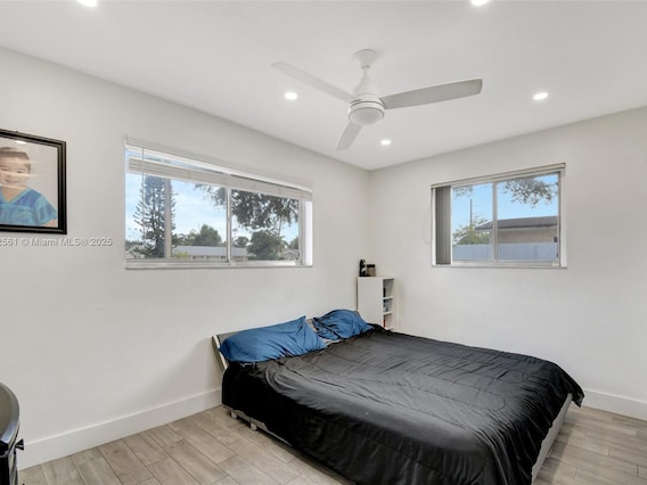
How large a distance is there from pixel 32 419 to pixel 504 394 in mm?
3117

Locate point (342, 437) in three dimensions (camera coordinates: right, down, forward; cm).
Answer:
(12, 119, 203)

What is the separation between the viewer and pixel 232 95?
2783 millimetres

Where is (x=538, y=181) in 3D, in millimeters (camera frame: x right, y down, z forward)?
(2347, -665, 3581)

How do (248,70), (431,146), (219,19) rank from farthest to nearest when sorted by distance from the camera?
(431,146)
(248,70)
(219,19)

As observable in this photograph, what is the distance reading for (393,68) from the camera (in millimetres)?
2351

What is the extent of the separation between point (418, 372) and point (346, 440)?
93 centimetres

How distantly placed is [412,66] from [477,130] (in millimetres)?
1503

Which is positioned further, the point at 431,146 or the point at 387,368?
the point at 431,146

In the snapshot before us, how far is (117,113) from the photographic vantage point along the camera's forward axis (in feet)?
8.70

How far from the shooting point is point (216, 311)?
3.18 metres

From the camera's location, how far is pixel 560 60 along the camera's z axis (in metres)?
2.23

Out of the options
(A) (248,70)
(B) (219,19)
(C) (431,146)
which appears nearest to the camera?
(B) (219,19)

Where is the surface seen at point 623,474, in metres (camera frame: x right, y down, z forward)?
(1.92, 1.48, 2.09)

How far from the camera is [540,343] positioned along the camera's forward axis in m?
3.42

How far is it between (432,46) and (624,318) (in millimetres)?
2944

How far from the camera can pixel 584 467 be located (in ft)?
7.11

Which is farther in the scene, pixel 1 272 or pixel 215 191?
pixel 215 191

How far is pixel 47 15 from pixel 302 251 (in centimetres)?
295

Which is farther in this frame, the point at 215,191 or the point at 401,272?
the point at 401,272

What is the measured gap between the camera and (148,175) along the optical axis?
113 inches

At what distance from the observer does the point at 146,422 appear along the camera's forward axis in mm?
2683

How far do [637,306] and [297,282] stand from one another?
3.28 meters
